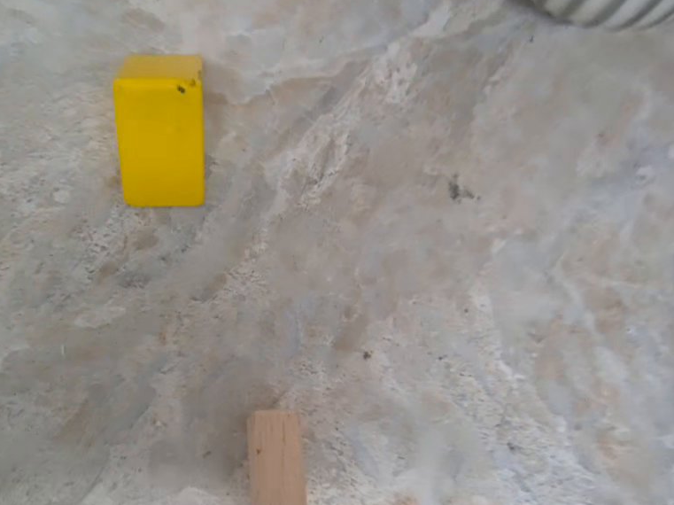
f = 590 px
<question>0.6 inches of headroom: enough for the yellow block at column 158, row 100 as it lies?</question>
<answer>no</answer>
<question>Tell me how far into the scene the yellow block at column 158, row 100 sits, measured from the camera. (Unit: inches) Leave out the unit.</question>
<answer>7.8</answer>
